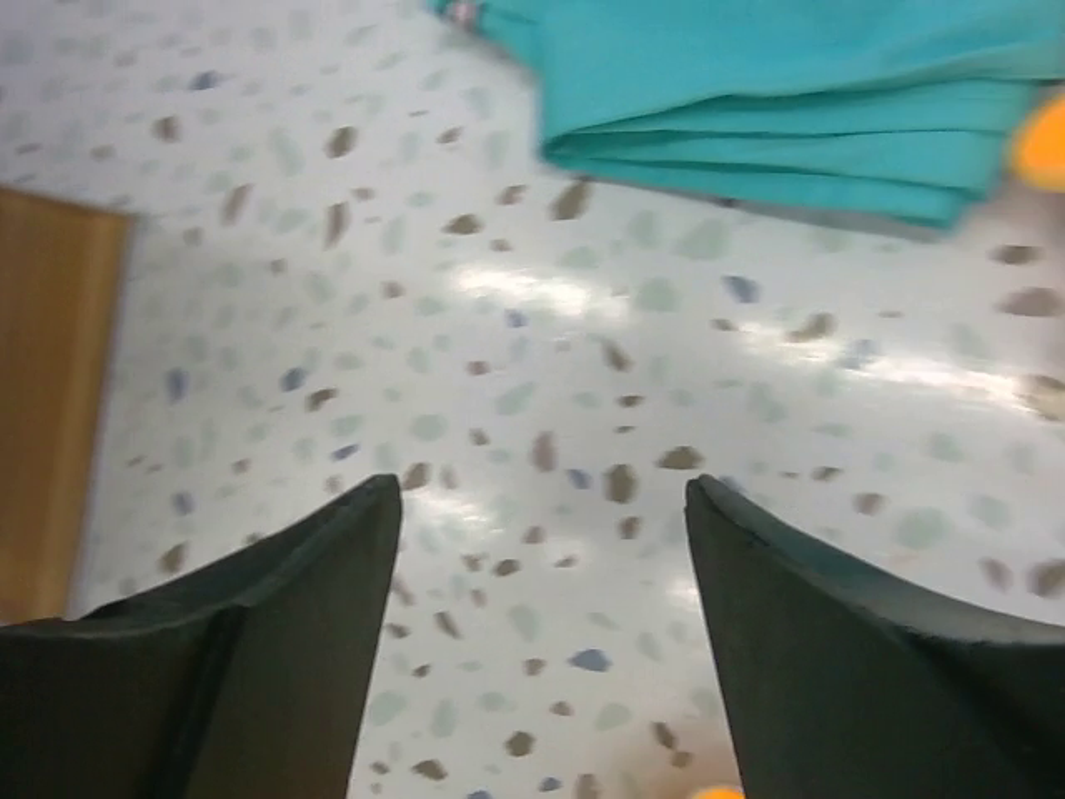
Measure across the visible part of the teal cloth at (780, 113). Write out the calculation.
True size ≈ 18.1 cm
Opposite edges: (541, 113), (1025, 113)
Size in pixels = 1025 - 541 = 484 px
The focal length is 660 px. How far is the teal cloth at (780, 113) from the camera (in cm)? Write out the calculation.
Distance from the camera = focal length · true size / size in pixels = 660 · 18.1 / 484 = 24.7 cm
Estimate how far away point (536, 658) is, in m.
0.33
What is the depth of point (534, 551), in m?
0.33
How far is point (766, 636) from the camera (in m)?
0.10
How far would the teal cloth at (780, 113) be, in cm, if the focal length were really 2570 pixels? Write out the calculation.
Distance from the camera = focal length · true size / size in pixels = 2570 · 18.1 / 484 = 96.1 cm
